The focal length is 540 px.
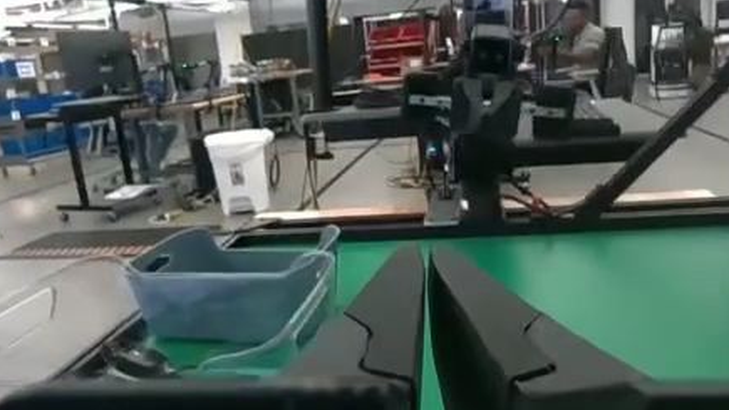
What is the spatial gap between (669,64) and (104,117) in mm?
4609

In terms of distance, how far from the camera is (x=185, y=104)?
4.705m

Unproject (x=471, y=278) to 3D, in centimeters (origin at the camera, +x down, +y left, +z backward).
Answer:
(1.2, -1.7, -8.9)

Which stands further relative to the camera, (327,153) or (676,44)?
(676,44)

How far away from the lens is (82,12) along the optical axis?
17.034 ft

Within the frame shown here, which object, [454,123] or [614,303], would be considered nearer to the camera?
[614,303]

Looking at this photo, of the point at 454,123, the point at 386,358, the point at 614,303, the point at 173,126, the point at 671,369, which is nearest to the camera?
the point at 386,358

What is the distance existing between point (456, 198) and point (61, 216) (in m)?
4.306

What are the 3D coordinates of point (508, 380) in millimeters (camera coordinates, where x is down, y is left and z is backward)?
(20, -16, -61)

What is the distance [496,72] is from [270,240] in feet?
1.360

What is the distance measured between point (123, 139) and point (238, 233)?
4083 millimetres

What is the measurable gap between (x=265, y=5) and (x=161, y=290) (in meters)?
5.556

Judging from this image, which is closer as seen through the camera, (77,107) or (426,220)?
(426,220)

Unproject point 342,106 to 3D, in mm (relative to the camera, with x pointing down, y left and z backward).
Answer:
(-238, 52, -1290)

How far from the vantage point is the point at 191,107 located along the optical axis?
472.9 cm

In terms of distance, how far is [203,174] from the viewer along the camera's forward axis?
4362 mm

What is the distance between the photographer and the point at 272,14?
5616 mm

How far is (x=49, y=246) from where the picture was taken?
368.7 cm

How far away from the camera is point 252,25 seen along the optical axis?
18.495 ft

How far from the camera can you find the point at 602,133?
1051mm

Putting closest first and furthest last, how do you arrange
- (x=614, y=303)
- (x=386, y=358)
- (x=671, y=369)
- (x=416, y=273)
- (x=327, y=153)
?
(x=386, y=358)
(x=416, y=273)
(x=671, y=369)
(x=614, y=303)
(x=327, y=153)

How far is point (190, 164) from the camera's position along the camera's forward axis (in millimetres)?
4912

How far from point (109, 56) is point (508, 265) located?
13.976 feet
